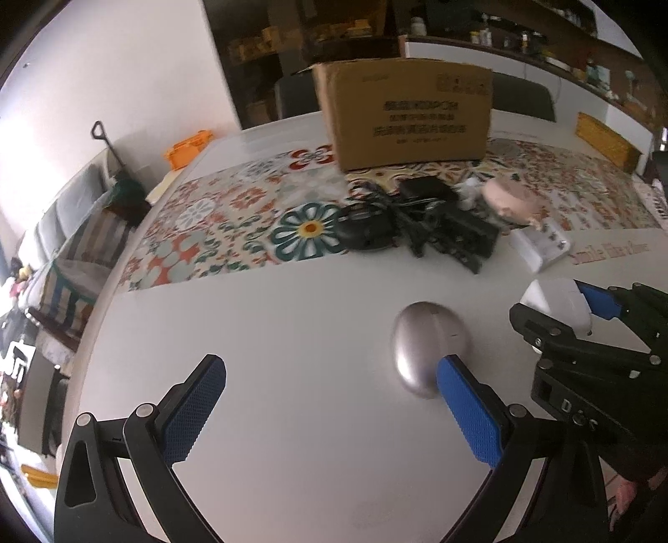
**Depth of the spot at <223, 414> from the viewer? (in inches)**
6.1 inches or so.

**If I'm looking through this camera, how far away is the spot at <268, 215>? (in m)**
Estimated at 0.294 metres.

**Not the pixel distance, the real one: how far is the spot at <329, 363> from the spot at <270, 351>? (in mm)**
Roughly 46 millimetres.

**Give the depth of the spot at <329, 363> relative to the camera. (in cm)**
That's 17.0 centimetres.

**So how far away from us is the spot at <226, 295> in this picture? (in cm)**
22.5 centimetres or so.

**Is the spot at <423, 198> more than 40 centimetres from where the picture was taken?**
no

